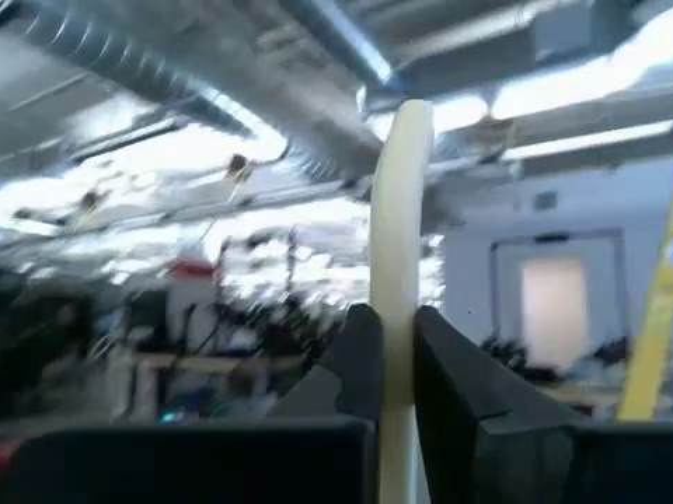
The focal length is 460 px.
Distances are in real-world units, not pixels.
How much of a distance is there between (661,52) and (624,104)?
79.8 cm

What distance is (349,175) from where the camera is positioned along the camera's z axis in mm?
4611

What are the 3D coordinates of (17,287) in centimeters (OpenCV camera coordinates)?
(-339.0, 37.9, 496.2)

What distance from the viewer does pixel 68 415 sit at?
470.9 centimetres

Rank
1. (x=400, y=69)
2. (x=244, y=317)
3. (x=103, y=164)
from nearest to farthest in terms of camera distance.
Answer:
(x=400, y=69) → (x=244, y=317) → (x=103, y=164)

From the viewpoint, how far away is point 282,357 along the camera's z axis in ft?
11.598

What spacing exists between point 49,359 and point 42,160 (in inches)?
82.76

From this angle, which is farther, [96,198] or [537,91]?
[96,198]

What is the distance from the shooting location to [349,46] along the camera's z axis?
276.7 centimetres

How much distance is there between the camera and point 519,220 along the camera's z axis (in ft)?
14.608

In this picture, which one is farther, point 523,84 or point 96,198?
point 96,198

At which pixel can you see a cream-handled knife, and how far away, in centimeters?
(397,282), 9.9 centimeters

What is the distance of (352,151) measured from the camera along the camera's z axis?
14.219 feet

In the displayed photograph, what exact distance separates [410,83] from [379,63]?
32.6 centimetres

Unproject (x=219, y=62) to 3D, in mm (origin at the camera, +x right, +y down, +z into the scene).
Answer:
(-823, -1344, 3236)

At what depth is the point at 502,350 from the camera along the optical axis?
300.2 cm

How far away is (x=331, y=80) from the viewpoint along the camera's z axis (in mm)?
3521

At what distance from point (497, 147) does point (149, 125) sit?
3087 millimetres
